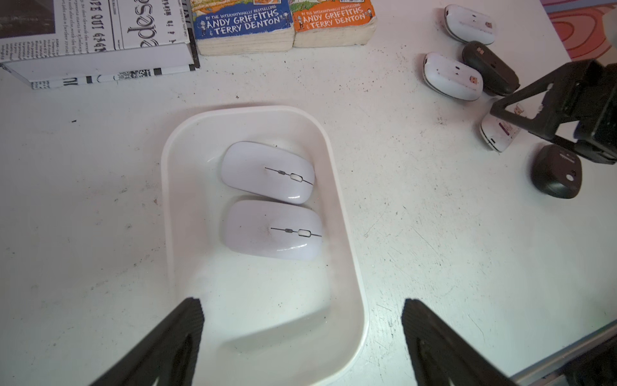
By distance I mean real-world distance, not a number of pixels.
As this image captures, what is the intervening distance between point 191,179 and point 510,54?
0.60 metres

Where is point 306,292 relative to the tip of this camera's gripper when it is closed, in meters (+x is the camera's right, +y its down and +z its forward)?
(-0.004, 0.060, 0.154)

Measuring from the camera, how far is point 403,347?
0.26 metres

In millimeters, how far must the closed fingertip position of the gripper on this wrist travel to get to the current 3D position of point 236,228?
159

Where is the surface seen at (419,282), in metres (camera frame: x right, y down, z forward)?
(0.142, 0.113, 0.281)

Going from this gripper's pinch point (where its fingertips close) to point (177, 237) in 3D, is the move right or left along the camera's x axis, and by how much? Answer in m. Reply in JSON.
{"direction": "left", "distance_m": 0.117}

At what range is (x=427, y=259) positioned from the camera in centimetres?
29.0

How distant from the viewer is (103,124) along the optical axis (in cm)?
25.2

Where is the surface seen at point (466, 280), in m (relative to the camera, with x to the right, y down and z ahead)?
(0.214, 0.116, 0.294)

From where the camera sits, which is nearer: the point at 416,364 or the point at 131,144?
the point at 416,364

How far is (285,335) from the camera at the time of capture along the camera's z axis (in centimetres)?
23.5

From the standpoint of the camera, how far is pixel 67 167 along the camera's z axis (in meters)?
0.23

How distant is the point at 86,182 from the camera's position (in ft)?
0.77

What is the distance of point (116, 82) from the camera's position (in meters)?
0.27

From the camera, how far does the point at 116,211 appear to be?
235 mm

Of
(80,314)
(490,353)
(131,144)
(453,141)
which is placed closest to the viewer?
(80,314)

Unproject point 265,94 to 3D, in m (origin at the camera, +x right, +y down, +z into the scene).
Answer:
(-0.061, -0.125, 0.301)

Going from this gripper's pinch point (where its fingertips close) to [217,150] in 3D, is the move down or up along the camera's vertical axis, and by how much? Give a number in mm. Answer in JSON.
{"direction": "up", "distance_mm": 95}

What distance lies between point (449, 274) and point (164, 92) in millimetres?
435

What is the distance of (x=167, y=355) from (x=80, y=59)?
1.038ft

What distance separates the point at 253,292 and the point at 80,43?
0.31m

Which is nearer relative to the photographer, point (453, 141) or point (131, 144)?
point (131, 144)

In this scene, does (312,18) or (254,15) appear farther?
(312,18)

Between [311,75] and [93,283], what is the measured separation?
0.35 m

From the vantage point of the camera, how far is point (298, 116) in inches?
9.22

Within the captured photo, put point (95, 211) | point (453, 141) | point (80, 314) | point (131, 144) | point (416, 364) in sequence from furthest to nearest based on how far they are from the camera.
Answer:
point (453, 141) → point (131, 144) → point (95, 211) → point (80, 314) → point (416, 364)

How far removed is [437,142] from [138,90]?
42.3 centimetres
